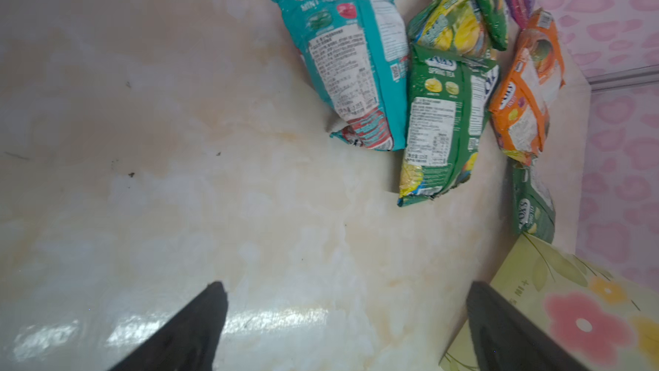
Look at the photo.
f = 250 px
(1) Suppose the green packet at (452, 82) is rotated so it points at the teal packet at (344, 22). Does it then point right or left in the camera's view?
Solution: left
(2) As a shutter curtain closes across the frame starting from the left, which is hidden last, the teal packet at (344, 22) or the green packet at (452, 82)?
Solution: the green packet
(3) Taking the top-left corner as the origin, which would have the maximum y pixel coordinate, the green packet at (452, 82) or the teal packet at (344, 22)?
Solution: the green packet
